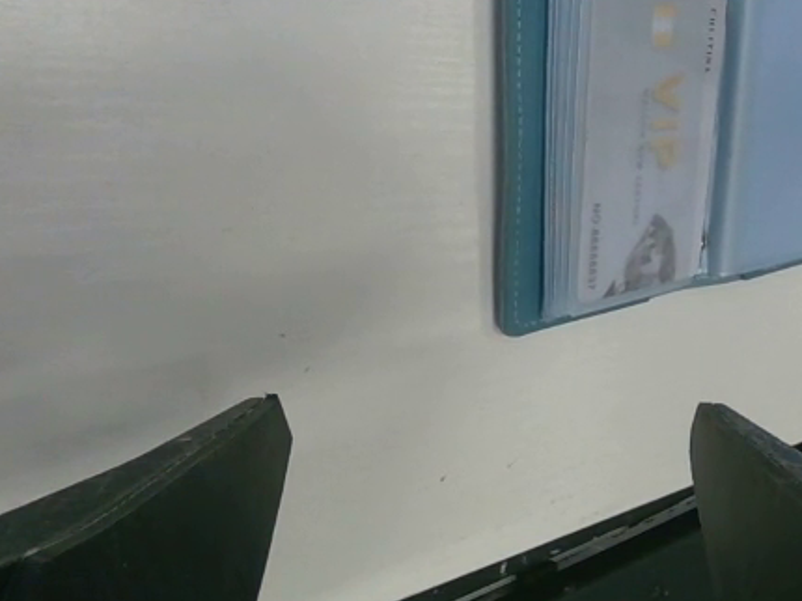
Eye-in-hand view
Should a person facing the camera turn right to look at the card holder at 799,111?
no
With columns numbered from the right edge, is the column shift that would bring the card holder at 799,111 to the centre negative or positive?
positive
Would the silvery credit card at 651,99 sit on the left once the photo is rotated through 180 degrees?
yes
